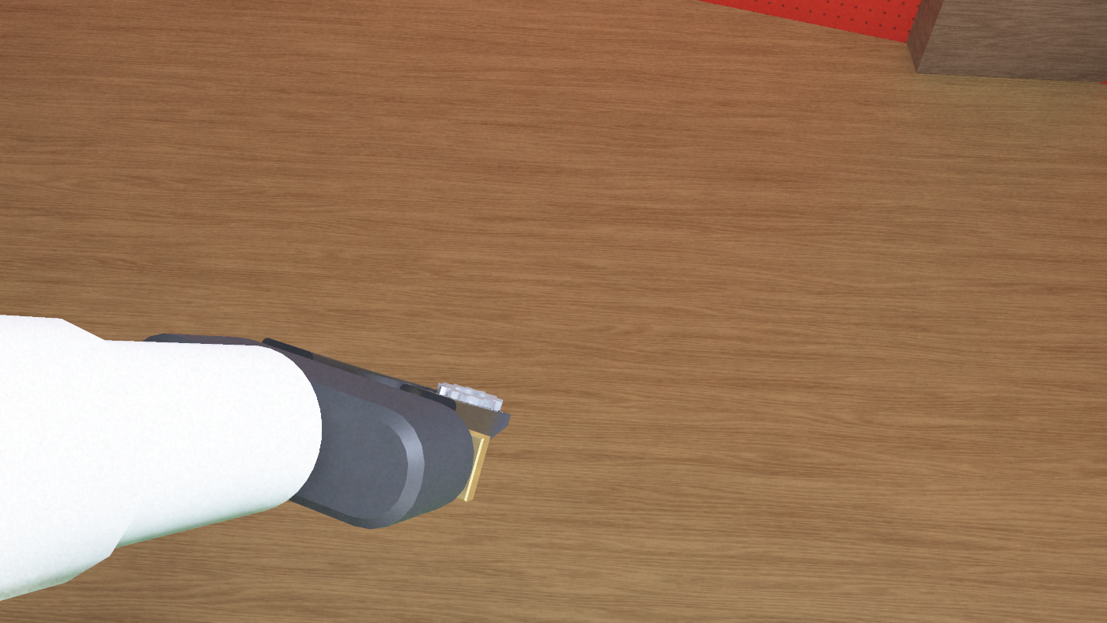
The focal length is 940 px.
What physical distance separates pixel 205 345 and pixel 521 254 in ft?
4.99

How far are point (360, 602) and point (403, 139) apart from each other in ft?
3.22

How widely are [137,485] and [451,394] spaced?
7.91 inches

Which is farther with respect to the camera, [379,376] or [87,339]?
[379,376]

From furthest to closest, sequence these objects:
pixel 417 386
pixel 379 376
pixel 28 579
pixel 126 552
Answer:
pixel 126 552, pixel 417 386, pixel 379 376, pixel 28 579

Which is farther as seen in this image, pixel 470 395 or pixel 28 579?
pixel 470 395

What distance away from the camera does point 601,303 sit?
166.0cm

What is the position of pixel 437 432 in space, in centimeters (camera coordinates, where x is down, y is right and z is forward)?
(3.1, -3.0, 24.3)

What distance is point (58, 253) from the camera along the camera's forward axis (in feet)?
5.60

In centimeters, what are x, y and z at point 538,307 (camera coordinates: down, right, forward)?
(-0.6, -2.6, 165.0)

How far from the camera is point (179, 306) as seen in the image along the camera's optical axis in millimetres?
1635

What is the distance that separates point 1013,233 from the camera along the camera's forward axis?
1.79 metres

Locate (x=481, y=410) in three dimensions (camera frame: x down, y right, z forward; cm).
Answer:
(3.4, -2.4, 31.9)

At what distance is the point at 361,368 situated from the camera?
0.32 metres

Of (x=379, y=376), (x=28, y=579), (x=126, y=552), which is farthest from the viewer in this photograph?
(x=126, y=552)

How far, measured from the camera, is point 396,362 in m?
1.57

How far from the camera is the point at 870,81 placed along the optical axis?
2089 mm

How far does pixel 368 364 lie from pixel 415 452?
1.36m

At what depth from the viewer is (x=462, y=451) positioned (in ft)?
0.83

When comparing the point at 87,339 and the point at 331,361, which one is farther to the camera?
the point at 331,361

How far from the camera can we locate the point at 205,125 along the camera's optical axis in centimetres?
194.5

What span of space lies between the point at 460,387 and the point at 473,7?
6.599 ft

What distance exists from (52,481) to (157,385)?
1.41 inches
